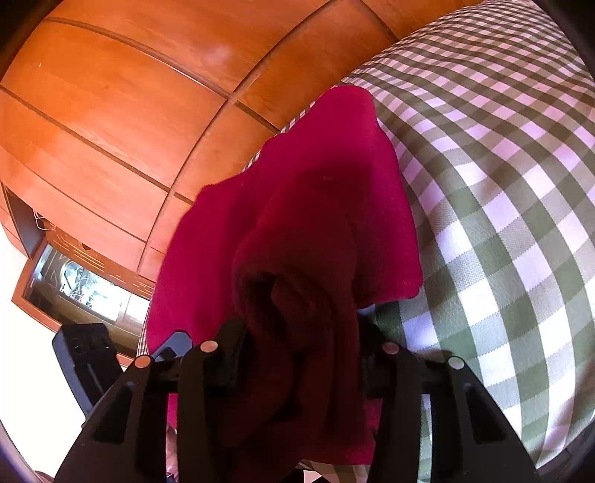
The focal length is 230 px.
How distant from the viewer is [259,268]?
8.1 centimetres

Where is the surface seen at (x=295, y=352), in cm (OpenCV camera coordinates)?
(-0.1, 4.1, 8.3)

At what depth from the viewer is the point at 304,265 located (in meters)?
0.079

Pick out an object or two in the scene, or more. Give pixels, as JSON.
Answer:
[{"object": "green-and-white checked bedspread", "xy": [502, 186]}, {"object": "crimson knitted garment", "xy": [316, 208]}]

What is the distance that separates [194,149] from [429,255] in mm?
664

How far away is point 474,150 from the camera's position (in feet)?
0.308

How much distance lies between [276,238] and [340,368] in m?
0.053

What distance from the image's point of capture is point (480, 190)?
0.278ft

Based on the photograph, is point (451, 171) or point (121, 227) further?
point (121, 227)

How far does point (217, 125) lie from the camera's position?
0.521m

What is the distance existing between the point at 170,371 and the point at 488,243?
0.464 ft

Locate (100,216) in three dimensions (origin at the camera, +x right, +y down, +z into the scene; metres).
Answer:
(-0.896, -0.144, 0.758)

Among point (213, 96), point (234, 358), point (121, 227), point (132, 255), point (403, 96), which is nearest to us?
point (234, 358)

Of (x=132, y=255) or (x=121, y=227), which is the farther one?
(x=132, y=255)

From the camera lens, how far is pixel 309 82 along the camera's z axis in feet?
1.434

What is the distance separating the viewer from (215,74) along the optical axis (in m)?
0.409

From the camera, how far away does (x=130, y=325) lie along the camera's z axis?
3.006m

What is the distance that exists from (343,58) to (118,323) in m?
4.399
